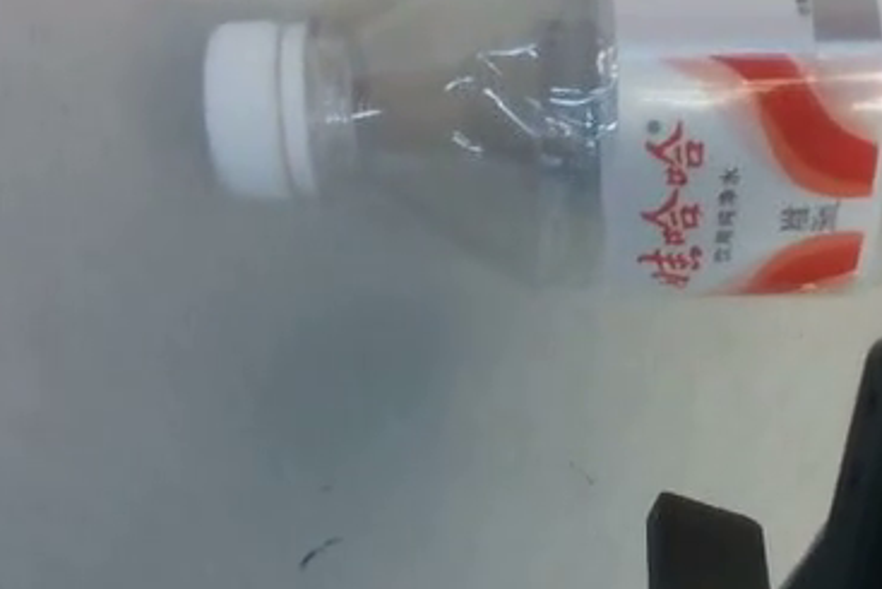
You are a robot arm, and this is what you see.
**Question:** Turned a quarter turn clockwise, would the white cap located at (253, 58) sit above the bottle located at (650, 102) in the picture?
A) no B) yes
**Answer:** B

**Question:** If this photo were flipped vertically, top to bottom, would the bottle located at (650, 102) be on the left or right side of the white cap located at (253, 58)?
A) left B) right
**Answer:** B

